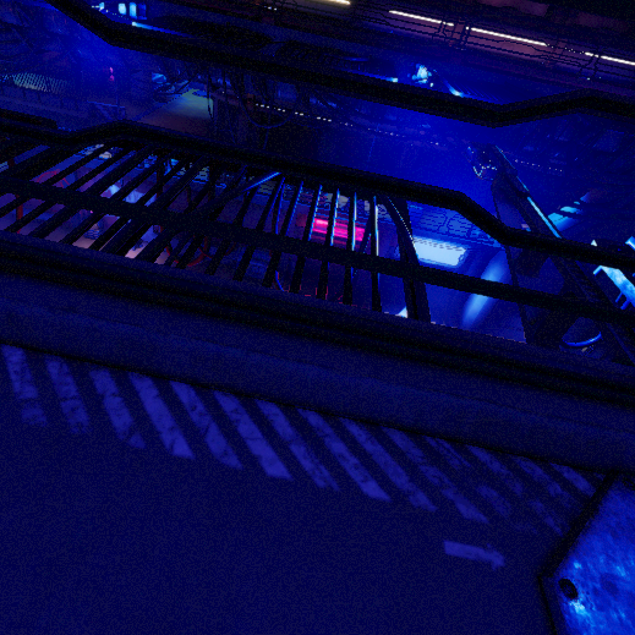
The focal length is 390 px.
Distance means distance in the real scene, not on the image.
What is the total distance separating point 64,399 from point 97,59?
55.0 ft

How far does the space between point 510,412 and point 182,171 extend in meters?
23.6

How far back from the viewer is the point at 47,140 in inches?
42.2

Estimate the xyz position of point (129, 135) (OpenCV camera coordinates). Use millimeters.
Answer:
(-526, -508, 1045)

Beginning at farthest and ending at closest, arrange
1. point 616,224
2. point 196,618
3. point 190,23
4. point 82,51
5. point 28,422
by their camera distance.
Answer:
point 616,224 > point 82,51 > point 190,23 > point 28,422 > point 196,618

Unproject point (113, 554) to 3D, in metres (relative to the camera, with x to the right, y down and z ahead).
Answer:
(-0.50, 0.58, 0.95)

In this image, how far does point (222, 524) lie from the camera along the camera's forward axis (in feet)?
3.45

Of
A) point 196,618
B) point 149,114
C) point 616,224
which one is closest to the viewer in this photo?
point 196,618

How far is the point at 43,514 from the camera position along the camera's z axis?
975 millimetres

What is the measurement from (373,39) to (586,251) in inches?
606

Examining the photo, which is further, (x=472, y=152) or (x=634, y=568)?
(x=472, y=152)

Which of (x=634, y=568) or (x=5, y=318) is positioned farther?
(x=5, y=318)

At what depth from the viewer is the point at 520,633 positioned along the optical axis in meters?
1.03

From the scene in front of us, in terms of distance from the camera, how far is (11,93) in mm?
24167

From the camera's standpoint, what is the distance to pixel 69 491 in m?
1.03

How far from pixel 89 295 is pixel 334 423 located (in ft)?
3.22

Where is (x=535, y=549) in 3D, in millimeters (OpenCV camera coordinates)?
(623, 667, 1189)

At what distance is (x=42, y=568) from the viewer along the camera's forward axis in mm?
898

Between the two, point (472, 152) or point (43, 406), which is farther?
point (472, 152)

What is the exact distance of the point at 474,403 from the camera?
1.37 metres

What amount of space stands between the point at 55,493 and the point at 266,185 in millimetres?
23059

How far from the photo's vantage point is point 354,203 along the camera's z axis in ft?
10.8

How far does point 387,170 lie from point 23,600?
1504 centimetres
